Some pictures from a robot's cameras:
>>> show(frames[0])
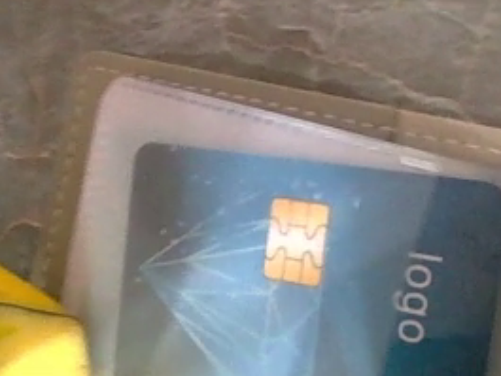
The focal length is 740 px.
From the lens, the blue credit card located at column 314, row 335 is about 4.0 in away.
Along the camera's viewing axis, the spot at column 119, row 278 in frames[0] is 5.0 in out.
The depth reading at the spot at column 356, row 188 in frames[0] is 4.0 in.
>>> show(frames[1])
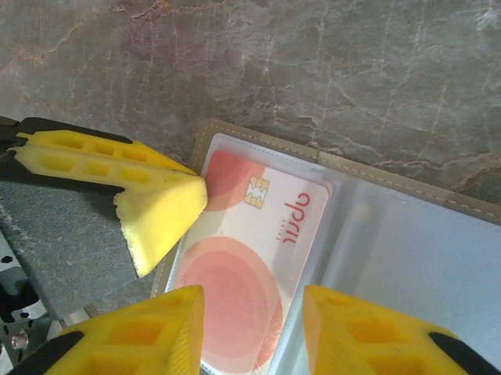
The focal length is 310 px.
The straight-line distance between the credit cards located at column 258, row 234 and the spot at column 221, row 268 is 1.0 in.
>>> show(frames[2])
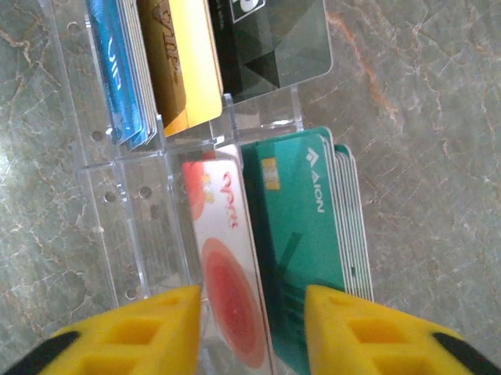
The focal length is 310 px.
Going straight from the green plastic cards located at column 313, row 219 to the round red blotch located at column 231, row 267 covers 1.6 in.
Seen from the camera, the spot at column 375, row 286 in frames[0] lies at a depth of 3.8 in.
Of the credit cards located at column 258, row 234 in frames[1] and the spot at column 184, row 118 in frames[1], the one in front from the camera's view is the credit cards located at column 258, row 234 in frames[1].
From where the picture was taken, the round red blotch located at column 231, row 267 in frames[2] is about 4.4 in away.
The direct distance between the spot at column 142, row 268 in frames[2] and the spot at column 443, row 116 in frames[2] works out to 9.1 in.
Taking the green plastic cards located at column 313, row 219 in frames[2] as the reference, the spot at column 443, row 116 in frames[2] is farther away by 5.1 in.
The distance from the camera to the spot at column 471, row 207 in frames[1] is 3.4 in.
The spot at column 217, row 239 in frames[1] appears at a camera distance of 5.1 in.
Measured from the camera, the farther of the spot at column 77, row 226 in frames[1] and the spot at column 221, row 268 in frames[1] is the spot at column 221, row 268 in frames[1].
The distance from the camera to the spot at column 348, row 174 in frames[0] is 4.1 in.
